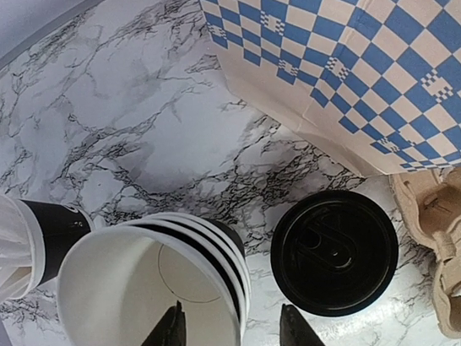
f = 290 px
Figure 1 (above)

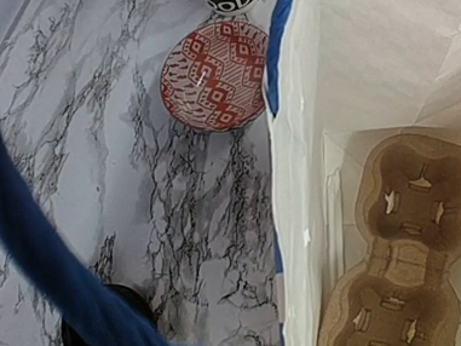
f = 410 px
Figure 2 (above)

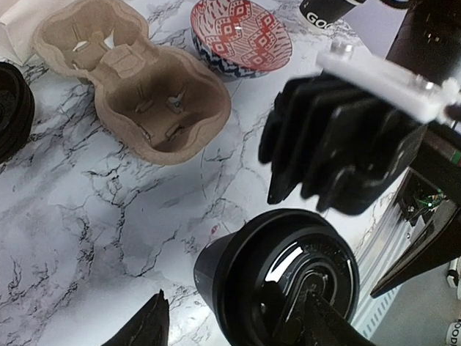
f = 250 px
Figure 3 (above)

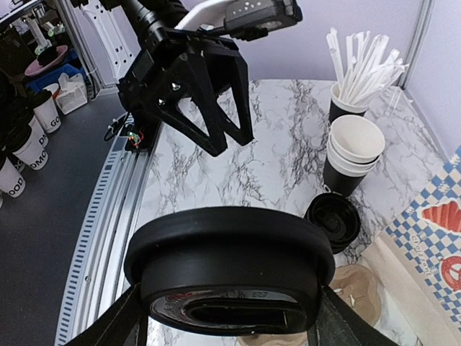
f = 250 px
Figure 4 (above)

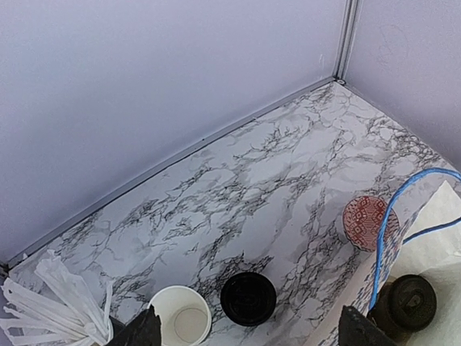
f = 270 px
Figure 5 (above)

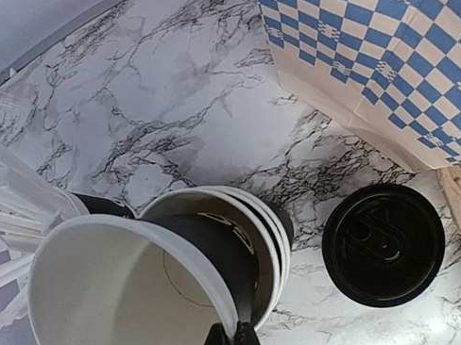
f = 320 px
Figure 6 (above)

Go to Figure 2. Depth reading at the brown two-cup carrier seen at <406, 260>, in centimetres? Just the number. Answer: 28.2
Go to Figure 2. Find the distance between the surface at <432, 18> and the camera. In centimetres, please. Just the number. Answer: 19.2
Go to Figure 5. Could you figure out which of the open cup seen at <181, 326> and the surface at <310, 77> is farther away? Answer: surface at <310, 77>
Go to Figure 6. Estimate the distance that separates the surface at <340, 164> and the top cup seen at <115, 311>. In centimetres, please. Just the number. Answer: 22.7
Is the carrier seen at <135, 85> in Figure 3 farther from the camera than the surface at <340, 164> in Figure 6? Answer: no
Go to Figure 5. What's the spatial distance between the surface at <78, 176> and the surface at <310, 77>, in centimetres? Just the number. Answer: 71.8
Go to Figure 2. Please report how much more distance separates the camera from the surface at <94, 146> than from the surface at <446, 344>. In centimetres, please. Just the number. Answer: 20.1
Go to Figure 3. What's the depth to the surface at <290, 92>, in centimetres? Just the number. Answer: 5.3
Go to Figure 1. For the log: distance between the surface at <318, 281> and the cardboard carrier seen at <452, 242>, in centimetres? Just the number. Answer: 13.6
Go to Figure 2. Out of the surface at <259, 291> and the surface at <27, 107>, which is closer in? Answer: surface at <259, 291>
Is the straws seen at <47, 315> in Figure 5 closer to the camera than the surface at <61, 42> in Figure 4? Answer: yes
